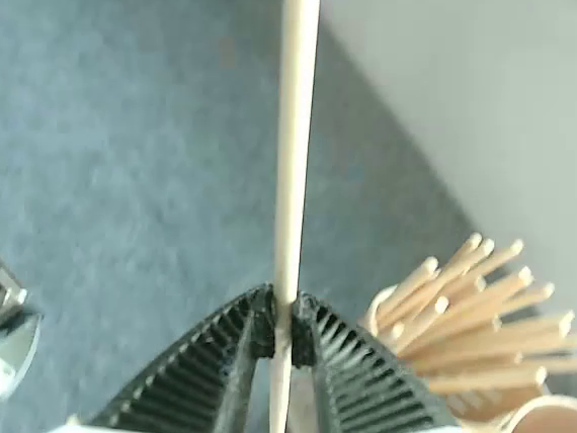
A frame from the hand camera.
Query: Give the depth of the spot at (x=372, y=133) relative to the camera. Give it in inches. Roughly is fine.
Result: It's about 20 inches away.
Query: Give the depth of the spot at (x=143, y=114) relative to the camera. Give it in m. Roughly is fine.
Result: It's 0.43 metres away.
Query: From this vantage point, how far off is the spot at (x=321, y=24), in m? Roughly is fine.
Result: I'd say 0.59 metres.
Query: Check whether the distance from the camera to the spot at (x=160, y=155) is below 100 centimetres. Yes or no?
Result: Yes.
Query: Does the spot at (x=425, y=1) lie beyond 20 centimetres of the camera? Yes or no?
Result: Yes.
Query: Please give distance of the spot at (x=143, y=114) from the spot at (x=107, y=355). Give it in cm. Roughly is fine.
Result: 22 centimetres
